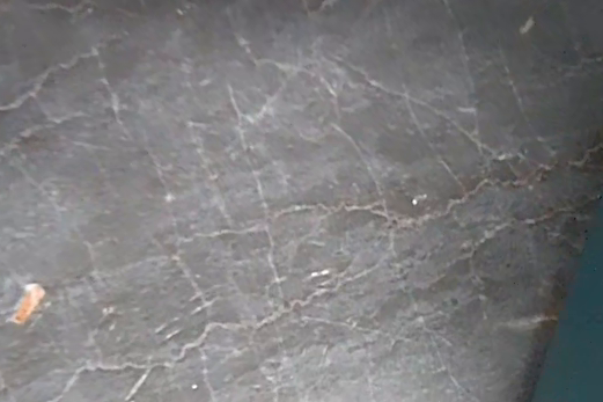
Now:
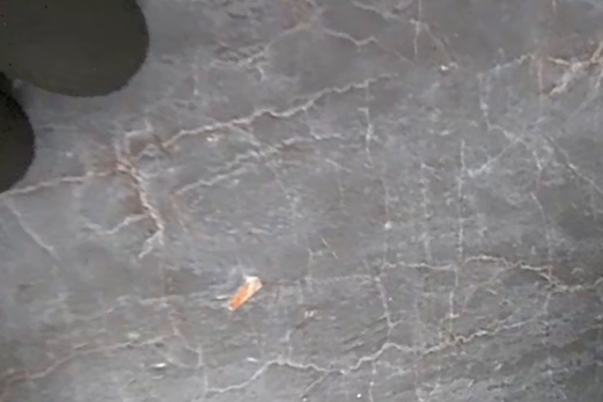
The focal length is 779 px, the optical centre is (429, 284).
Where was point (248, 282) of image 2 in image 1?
[28, 290]
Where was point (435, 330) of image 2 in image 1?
[263, 299]
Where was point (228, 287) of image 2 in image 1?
[8, 300]
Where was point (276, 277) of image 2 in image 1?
[58, 279]
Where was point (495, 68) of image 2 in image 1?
out of view
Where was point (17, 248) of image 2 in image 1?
out of view
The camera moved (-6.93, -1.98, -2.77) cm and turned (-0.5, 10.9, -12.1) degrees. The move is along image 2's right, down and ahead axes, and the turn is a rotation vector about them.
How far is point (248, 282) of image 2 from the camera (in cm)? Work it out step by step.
In image 1: (28, 290)
Lens distortion: small
Corrected for the turn = (28, 290) rotated by (0.5, -10.9, 12.1) degrees = (-172, 171)
Parallax in x = -172 - 248 = -420 px
Pixels from centre = -172 - 429 = -601 px
Depth = (focal length · move right - pixels from centre · move ahead) / parallax = (779 · (-6.93) - (-601) · (-2.77)) / (-420) = (-5398.47 - 1664.77) / (-420) = -7063.24 / (-420) = 16.8 cm
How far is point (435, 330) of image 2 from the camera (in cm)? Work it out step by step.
In image 1: (263, 299)
Lens distortion: small
Corrected for the turn = (263, 299) rotated by (0.5, -10.9, 12.1) degrees = (102, 239)
Parallax in x = 102 - 435 = -333 px
Pixels from centre = 102 - 429 = -327 px
Depth = (focal length · move right - pixels from centre · move ahead) / parallax = (779 · (-6.93) - (-327) · (-2.77)) / (-333) = (-5398.47 - 905.79) / (-333) = -6304.26 / (-333) = 18.9 cm
